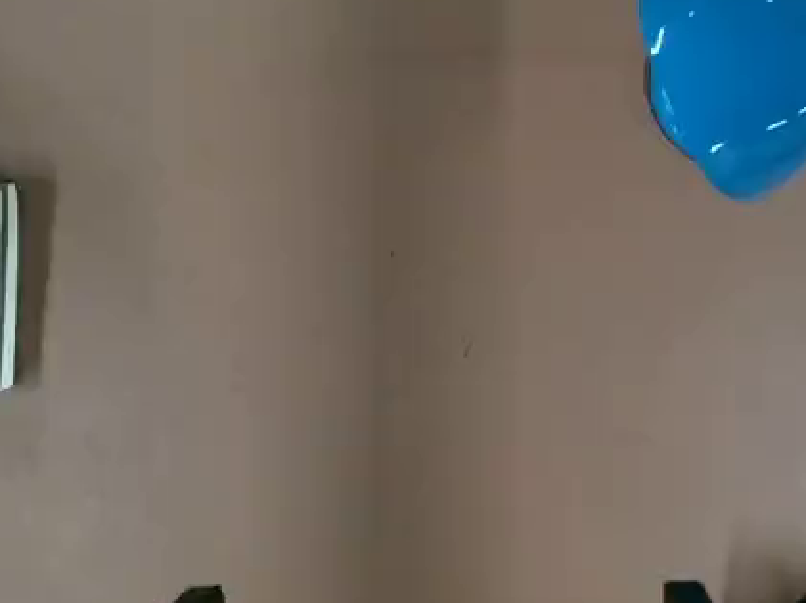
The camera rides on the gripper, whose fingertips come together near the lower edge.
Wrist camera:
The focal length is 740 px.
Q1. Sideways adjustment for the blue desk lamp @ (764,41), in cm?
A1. Just about 11.5 cm right.

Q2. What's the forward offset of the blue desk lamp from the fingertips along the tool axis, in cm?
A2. Approximately 15.2 cm.

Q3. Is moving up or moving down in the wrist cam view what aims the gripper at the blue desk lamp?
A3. I'd say up.

